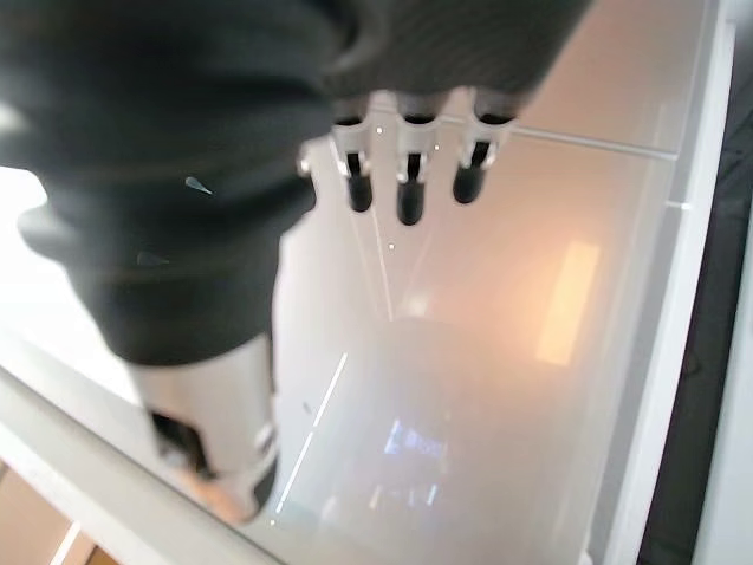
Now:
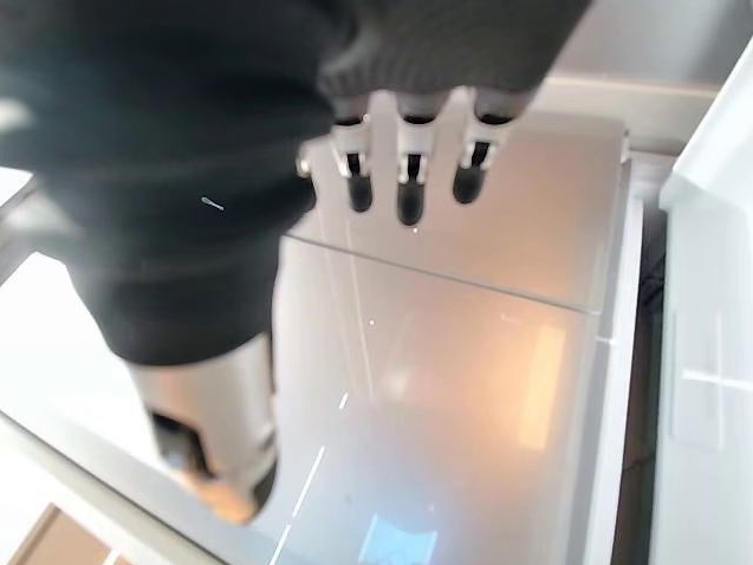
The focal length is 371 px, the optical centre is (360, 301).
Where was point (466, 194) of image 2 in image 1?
on the gripper
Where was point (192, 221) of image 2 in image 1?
on the gripper
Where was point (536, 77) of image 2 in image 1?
on the gripper
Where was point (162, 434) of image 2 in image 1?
on the gripper
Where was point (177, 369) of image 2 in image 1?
on the gripper
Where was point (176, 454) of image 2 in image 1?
on the gripper
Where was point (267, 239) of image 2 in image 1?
on the gripper
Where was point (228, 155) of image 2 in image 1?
on the gripper
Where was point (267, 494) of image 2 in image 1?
on the gripper
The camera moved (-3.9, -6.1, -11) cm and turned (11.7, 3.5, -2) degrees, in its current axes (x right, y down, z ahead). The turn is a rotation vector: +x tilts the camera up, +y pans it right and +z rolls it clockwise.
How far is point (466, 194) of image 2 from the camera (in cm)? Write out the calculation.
Match in image 1: it moves with the camera, so can't triangulate
Estimated depth ~ 17.7 cm
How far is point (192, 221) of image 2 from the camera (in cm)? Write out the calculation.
Match in image 1: it moves with the camera, so can't triangulate
Estimated depth ~ 6.0 cm
